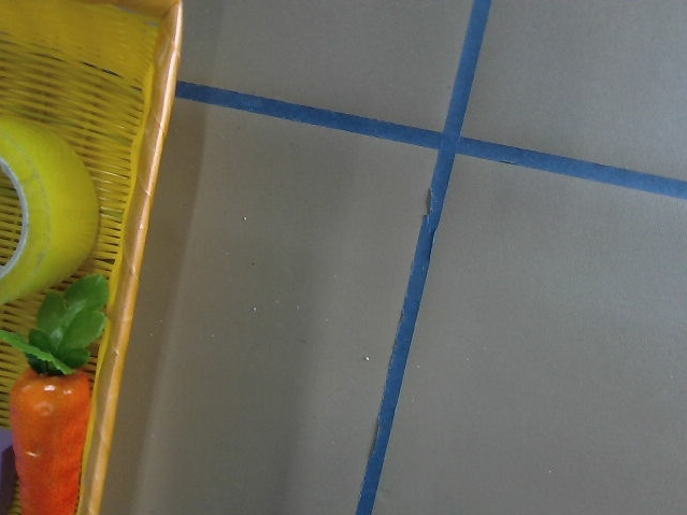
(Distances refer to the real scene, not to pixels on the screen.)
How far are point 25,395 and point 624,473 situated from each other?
36.3cm

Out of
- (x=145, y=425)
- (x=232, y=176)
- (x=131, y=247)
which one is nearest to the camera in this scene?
(x=131, y=247)

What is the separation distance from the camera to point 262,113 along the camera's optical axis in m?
0.298

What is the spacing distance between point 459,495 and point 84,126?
327 millimetres

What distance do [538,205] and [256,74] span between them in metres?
0.185

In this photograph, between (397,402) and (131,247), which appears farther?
(397,402)

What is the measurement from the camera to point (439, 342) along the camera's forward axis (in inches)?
12.13

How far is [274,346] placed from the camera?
1.032ft

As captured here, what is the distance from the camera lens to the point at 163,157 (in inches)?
11.95

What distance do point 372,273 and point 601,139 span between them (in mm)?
155

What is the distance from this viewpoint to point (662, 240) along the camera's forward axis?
293 millimetres

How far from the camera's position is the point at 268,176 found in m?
0.302

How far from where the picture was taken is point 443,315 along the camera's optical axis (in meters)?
0.306

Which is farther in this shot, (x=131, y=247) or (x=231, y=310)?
(x=231, y=310)

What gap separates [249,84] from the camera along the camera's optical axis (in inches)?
11.69

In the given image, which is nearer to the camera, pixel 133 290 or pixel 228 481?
pixel 133 290

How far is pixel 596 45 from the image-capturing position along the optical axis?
0.283 m

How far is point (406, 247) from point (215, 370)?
0.144 meters

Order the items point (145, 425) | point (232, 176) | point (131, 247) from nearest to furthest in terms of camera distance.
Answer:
point (131, 247)
point (232, 176)
point (145, 425)

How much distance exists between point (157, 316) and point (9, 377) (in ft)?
0.351

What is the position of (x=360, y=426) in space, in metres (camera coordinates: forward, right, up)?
(0.318, 0.011, -0.108)

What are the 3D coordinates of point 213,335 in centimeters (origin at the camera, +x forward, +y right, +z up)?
(31.5, -8.2, -5.0)

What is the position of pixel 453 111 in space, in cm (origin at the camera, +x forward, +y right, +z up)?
(29.2, 6.5, 8.6)
